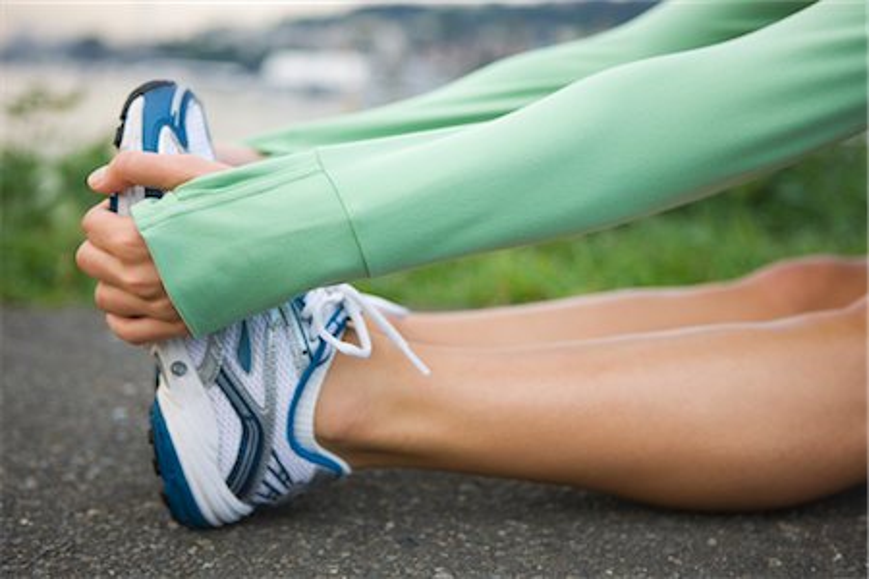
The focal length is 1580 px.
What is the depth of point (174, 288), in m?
0.83
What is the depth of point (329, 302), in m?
0.93
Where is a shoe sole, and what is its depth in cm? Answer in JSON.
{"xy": [176, 379], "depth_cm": 89.4}
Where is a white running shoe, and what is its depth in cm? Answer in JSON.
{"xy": [240, 367], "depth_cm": 89.9}
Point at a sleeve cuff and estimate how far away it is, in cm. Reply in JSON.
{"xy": [250, 240], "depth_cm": 82.1}
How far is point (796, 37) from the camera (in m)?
0.84
